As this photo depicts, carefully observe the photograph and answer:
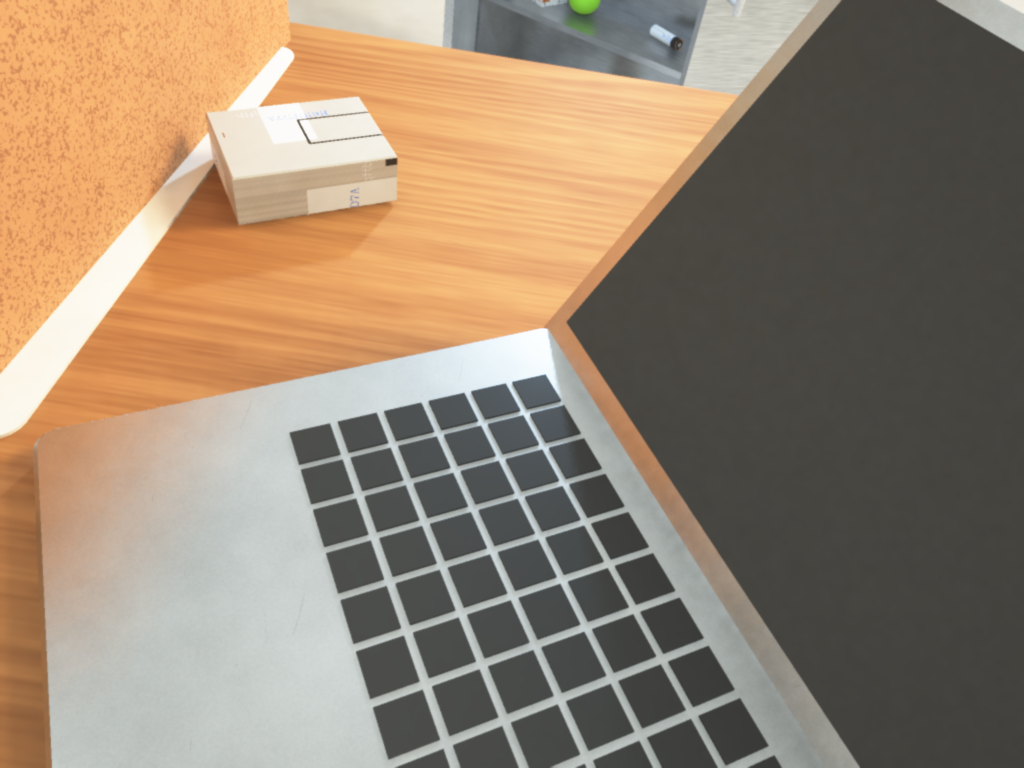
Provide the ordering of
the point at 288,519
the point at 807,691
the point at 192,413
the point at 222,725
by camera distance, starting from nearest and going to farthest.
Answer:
the point at 222,725
the point at 807,691
the point at 288,519
the point at 192,413

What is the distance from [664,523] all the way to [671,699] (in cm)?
6.8

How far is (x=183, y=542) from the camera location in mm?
277

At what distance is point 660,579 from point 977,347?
127 mm

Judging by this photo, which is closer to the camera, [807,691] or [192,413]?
[807,691]

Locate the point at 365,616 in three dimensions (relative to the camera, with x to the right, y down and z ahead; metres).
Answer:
(-0.048, 0.076, 0.265)

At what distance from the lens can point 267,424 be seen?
316mm

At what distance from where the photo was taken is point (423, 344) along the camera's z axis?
37.5cm

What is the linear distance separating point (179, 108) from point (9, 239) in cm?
14.7

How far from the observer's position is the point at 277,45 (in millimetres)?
550

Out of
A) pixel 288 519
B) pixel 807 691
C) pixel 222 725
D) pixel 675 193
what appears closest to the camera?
pixel 222 725

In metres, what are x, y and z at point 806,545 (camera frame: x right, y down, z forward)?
(0.098, 0.054, 0.267)

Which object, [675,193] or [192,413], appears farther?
[675,193]

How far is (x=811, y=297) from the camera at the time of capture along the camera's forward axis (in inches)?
11.14

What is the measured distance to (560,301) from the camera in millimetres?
408

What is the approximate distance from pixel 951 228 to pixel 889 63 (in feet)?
0.222

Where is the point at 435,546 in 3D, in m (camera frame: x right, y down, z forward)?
(-0.027, 0.058, 0.287)

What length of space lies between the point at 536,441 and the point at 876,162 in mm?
159

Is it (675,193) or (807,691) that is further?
(675,193)

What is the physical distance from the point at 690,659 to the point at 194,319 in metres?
0.258

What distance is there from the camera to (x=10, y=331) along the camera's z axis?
0.332 metres

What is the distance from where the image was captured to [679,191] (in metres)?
0.334

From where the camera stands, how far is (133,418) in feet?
1.020
